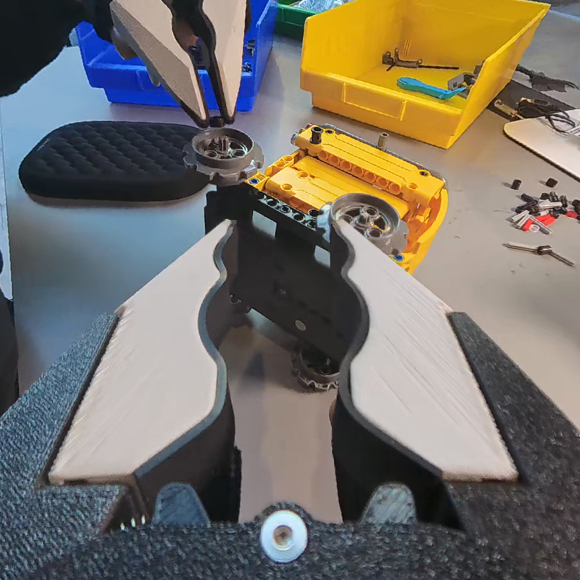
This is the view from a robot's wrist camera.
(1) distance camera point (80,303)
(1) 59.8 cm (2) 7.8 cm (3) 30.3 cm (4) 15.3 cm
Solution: 3
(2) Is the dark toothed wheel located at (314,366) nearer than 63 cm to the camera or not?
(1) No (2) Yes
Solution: 2
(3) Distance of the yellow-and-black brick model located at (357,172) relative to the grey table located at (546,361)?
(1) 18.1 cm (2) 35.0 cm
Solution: 1
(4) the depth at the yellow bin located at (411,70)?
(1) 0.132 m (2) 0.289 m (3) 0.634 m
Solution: 3
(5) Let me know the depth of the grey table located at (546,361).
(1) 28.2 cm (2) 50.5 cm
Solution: 1
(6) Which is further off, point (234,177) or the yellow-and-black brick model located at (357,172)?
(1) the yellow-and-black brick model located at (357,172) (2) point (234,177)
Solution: 1
